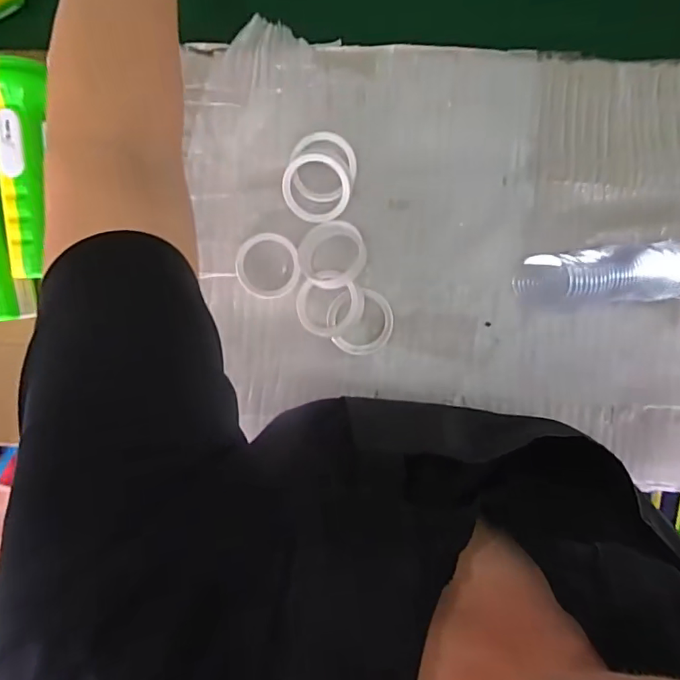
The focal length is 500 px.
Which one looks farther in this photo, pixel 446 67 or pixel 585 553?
pixel 446 67

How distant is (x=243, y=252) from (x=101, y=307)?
0.578 feet

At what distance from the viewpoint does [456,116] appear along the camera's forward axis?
15.60 inches

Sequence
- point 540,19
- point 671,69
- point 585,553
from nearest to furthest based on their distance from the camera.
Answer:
point 585,553, point 671,69, point 540,19

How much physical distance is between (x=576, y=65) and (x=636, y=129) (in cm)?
6.8

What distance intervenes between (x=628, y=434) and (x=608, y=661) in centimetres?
25.2

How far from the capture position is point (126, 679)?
0.14 meters

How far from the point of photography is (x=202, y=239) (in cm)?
41.8

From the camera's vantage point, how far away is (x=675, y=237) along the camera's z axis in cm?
39.4

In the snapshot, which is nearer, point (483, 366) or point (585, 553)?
point (585, 553)

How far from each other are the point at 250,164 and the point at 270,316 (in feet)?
0.41

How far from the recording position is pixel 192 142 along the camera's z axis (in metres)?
0.41

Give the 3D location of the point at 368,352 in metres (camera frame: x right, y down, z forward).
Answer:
(0.024, 0.010, 0.412)

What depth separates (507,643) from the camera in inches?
7.78

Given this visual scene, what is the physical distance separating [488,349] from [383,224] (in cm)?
13.5

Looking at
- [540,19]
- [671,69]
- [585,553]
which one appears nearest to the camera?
[585,553]

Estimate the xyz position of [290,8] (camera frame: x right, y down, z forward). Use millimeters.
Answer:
(-79, -523, 787)

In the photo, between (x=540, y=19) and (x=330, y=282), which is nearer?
(x=330, y=282)

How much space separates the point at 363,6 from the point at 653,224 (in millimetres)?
605

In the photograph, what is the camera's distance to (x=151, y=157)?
275 millimetres

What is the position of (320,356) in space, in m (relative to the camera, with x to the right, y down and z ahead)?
(-0.016, 0.014, 0.418)

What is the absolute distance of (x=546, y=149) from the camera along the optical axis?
1.291 ft
